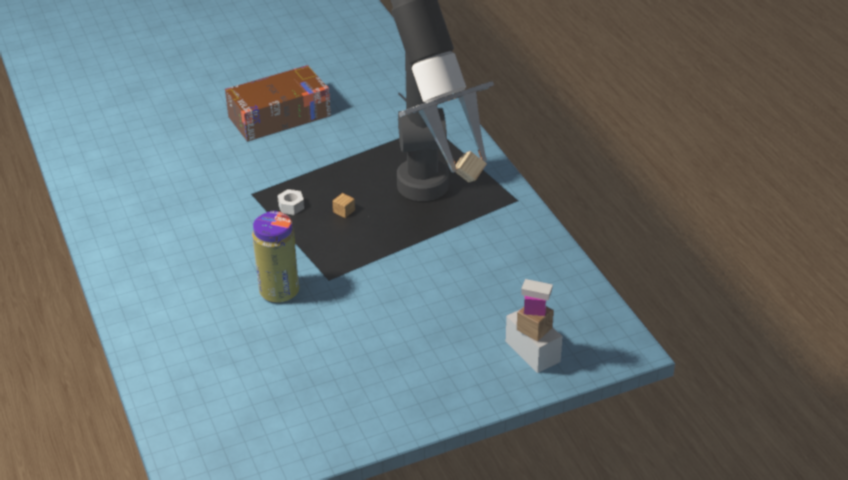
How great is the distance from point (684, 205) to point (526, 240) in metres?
1.70

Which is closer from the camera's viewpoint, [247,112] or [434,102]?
[434,102]

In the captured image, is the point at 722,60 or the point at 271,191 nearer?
the point at 271,191

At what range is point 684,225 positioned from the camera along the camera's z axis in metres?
3.71

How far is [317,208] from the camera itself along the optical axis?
2257 mm

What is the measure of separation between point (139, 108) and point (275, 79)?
0.879 ft

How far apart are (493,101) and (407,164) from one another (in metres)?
1.97

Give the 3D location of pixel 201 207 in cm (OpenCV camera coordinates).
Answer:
(-37.8, -5.5, 226.4)

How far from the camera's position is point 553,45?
14.611 ft

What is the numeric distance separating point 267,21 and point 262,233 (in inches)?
34.34

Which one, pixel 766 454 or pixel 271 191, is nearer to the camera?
pixel 271 191

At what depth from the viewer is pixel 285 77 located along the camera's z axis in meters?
2.46

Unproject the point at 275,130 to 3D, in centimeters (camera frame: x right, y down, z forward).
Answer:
(-27.0, -19.9, 242.5)

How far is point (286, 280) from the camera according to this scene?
80.54 inches

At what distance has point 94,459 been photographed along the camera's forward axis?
3.08m

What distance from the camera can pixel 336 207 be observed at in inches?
88.01

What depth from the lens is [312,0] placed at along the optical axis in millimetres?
2803

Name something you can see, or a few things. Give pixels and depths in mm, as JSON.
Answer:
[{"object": "block", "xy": [536, 289], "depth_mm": 1894}, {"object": "nut", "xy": [291, 202], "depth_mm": 2238}]
